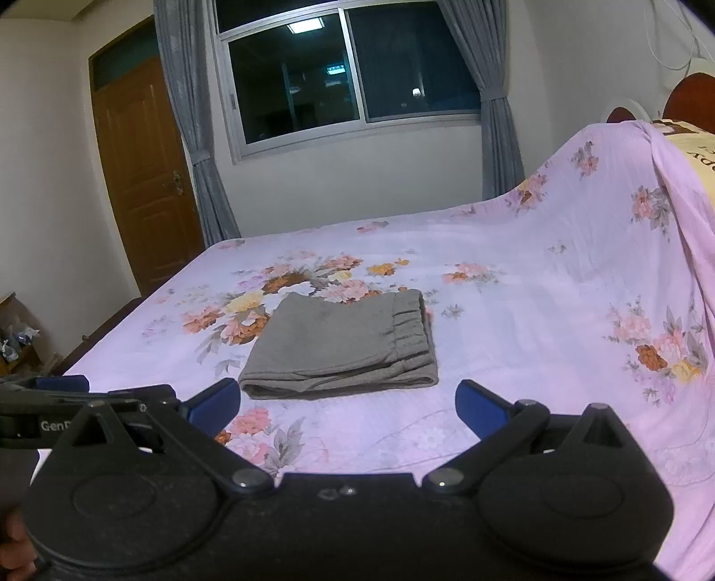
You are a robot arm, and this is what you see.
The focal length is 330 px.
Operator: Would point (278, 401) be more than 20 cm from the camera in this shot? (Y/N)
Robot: Y.
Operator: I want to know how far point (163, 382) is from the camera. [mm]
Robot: 554 mm or so.
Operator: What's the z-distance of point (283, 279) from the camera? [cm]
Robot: 91.5 cm.
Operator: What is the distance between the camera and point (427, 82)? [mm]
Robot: Looks like 1717 mm.
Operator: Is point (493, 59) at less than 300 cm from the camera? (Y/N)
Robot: Y.
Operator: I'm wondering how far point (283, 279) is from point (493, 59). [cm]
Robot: Best guess: 183.3 cm.
